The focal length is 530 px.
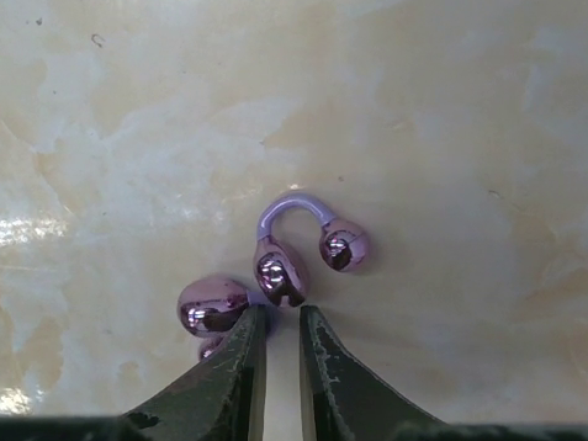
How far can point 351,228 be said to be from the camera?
0.135 metres

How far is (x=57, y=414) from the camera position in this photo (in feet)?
0.599

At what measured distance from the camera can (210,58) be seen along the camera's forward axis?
13.1 cm

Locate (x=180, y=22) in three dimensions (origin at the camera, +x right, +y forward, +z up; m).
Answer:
(-0.027, 0.129, 0.047)

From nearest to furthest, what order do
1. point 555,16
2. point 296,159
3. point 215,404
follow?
point 215,404, point 555,16, point 296,159

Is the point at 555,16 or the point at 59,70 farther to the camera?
the point at 59,70

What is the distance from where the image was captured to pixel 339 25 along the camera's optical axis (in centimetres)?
12.3

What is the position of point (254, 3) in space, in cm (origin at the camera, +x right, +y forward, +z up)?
(-0.9, 12.5, 5.0)

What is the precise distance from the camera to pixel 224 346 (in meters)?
0.112

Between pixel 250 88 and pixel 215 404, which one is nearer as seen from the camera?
pixel 215 404

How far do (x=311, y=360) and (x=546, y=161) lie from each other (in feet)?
0.236

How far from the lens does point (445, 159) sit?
12.8 centimetres

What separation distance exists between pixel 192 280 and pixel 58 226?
0.140 ft

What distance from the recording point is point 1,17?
13.7 centimetres

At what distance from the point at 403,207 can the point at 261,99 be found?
44mm

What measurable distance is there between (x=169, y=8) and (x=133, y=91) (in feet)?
0.074

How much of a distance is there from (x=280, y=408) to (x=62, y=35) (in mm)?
121

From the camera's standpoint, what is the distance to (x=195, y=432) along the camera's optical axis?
6.5cm

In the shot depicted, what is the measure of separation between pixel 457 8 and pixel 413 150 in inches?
1.28

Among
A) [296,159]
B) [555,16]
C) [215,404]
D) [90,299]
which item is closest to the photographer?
[215,404]

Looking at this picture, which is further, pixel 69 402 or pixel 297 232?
pixel 69 402

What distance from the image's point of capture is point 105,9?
13.2 cm

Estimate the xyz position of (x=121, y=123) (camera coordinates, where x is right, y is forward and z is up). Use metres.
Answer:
(-0.045, 0.141, 0.025)
